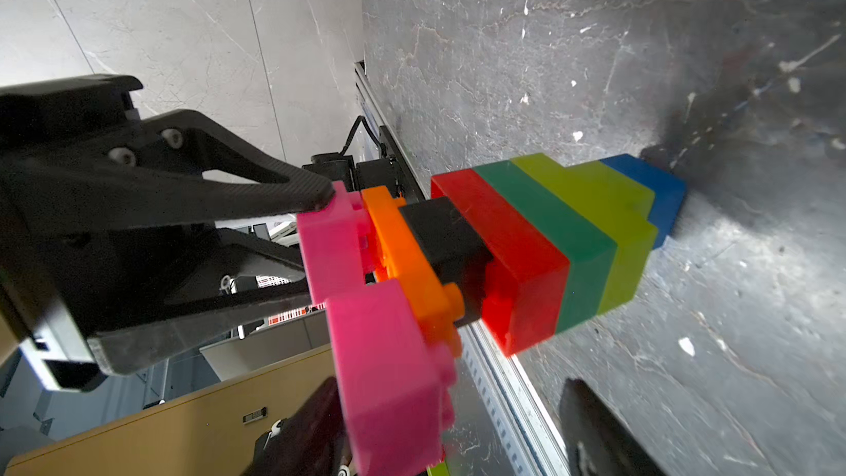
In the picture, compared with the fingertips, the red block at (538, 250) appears higher.
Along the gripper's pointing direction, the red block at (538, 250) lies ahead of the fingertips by 0.037 meters.
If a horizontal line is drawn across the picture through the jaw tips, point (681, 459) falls below it.
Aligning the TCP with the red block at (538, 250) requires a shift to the right.
